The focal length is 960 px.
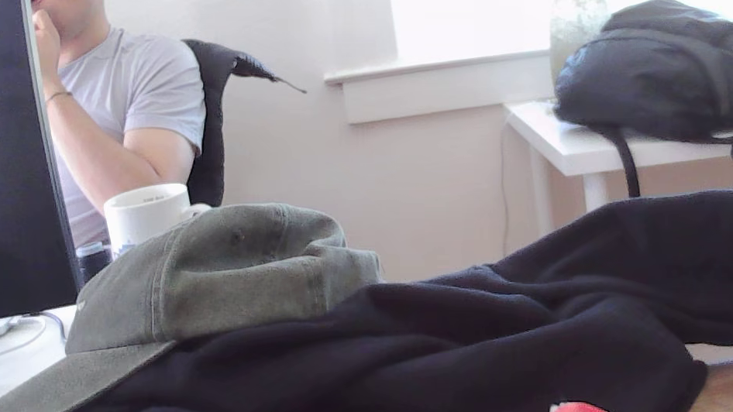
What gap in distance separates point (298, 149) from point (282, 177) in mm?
59

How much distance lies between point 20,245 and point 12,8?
15.1 centimetres

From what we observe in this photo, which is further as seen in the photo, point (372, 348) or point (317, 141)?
point (317, 141)

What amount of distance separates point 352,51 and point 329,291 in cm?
119.8

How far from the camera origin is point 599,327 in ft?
1.556

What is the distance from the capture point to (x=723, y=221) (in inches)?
20.55

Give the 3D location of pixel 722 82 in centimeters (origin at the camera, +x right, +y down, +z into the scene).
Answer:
(39.8, -14.3, 101.6)

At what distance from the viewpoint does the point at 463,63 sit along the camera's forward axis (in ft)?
5.348

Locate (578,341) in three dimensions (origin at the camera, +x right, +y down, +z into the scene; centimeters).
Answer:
(10.6, 6.8, 47.1)

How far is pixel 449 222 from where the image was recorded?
5.615 ft

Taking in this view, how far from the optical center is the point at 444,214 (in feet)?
5.601

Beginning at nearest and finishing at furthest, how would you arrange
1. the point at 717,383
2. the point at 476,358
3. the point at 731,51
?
the point at 476,358
the point at 717,383
the point at 731,51

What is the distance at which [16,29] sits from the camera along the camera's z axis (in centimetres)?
53.5

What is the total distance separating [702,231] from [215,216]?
0.894 ft

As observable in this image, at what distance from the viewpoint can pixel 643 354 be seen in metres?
0.482

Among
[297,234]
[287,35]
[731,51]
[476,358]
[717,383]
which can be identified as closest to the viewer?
[476,358]

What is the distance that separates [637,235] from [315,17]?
1.161 m

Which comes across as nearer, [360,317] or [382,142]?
[360,317]

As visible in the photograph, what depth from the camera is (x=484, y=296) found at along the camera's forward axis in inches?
18.82

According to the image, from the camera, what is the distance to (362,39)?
64.07 inches

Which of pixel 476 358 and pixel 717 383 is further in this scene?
pixel 717 383

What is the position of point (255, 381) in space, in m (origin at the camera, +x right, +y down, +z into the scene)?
(-0.055, 0.085, 0.457)

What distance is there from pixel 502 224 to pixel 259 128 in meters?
0.466
